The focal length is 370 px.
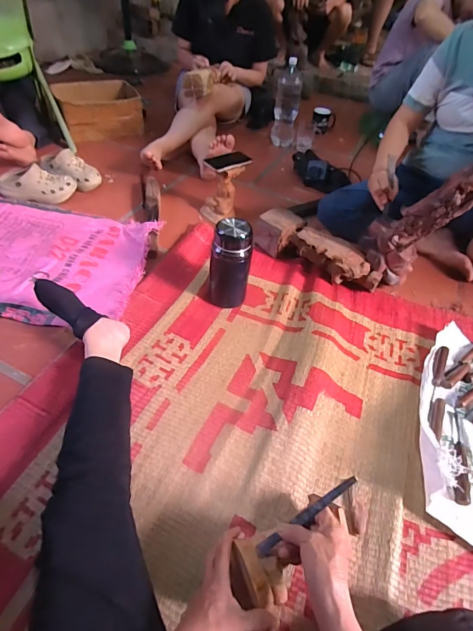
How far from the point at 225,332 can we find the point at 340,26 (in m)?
2.096

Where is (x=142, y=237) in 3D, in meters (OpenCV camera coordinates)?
(-0.268, -0.221, 1.045)

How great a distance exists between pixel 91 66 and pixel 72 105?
34.93 inches

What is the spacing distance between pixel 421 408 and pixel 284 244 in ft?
1.802

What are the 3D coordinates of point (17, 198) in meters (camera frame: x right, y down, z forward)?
(-0.685, -0.365, 1.151)

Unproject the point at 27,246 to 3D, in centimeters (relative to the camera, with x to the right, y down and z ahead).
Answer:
(-57.2, -18.9, 100.6)

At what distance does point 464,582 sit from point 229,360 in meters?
0.545

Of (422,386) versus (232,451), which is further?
(422,386)

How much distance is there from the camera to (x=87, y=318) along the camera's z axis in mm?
770

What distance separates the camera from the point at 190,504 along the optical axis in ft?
2.020

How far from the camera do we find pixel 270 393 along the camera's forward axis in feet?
2.497

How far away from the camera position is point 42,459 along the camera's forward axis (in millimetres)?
633

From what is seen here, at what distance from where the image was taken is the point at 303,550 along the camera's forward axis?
0.441m

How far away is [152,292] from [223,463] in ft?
1.529

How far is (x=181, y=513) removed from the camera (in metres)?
0.604

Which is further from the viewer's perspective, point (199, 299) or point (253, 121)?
point (253, 121)

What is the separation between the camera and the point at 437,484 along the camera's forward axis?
24.46 inches

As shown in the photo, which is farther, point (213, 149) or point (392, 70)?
point (392, 70)

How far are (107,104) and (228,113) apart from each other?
504 millimetres

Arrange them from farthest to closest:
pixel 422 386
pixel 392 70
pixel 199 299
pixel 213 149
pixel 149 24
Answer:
pixel 149 24 → pixel 392 70 → pixel 213 149 → pixel 199 299 → pixel 422 386

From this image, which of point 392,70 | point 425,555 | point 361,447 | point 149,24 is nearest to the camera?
point 425,555

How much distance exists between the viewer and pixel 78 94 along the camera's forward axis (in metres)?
1.485

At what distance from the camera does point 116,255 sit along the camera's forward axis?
100.8cm
